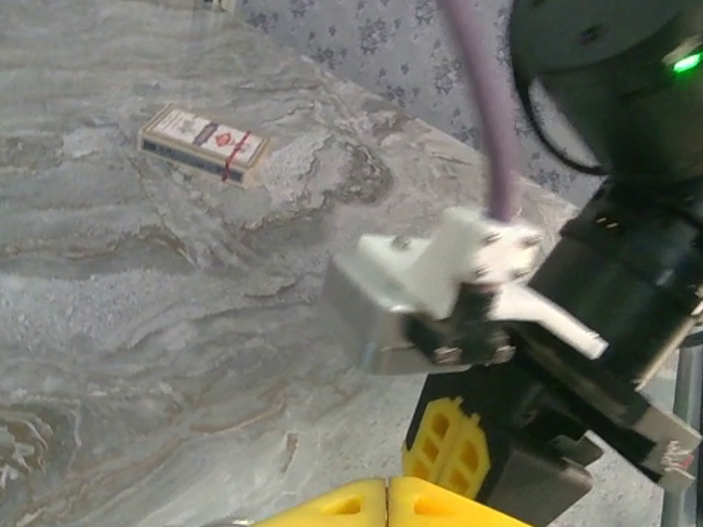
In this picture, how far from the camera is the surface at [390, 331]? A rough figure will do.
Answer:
15 cm
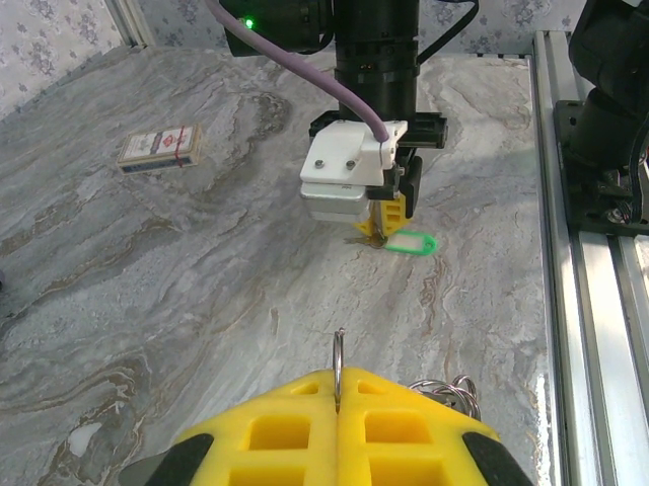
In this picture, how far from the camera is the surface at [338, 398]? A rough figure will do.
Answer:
8 cm
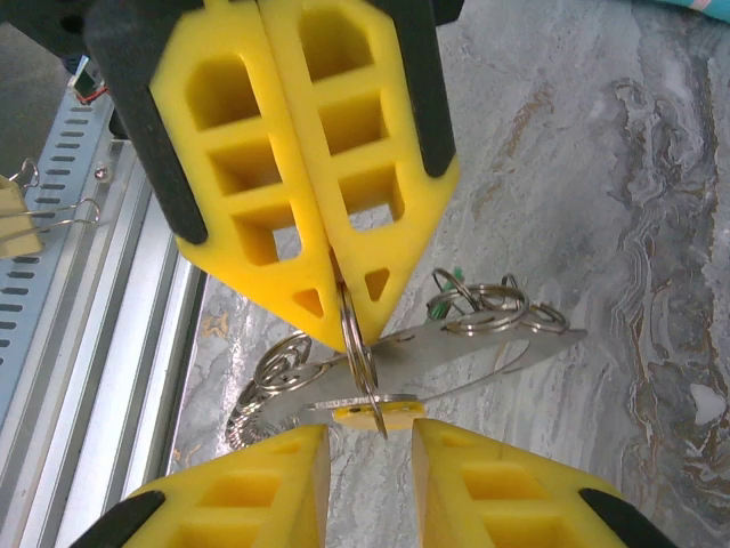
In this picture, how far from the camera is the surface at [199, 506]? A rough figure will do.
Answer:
6 cm
